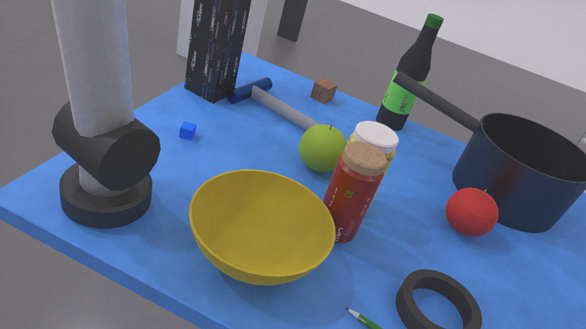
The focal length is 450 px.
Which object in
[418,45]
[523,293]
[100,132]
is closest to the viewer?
[100,132]

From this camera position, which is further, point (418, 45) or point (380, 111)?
point (380, 111)

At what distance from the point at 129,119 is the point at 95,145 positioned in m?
0.045

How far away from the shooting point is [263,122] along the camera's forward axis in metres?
0.820

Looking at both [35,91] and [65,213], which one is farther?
[35,91]

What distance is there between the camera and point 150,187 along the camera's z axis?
56.7 centimetres

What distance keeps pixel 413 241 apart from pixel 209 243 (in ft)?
1.000

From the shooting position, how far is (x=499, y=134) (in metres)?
0.860

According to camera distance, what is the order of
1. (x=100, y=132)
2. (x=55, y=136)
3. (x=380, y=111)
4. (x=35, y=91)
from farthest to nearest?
1. (x=35, y=91)
2. (x=380, y=111)
3. (x=55, y=136)
4. (x=100, y=132)

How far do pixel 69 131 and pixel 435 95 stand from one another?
580 mm

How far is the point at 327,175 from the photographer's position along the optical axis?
737 millimetres

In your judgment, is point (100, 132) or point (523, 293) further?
point (523, 293)

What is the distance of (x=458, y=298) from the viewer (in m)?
0.572

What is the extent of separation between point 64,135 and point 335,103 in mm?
580

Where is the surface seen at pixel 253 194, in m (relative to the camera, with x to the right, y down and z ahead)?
(-0.054, 0.041, 0.607)

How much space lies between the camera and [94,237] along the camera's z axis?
1.720ft

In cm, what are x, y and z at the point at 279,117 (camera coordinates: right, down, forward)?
(-2.5, -8.9, 84.7)

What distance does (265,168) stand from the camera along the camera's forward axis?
2.338 feet

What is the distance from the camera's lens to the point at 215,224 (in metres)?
0.569

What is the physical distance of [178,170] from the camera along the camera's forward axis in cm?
65.6

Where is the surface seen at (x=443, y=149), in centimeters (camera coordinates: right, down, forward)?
(30.7, -3.1, 90.9)

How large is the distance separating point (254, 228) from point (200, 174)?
12.9 cm

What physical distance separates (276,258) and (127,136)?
23.2 cm
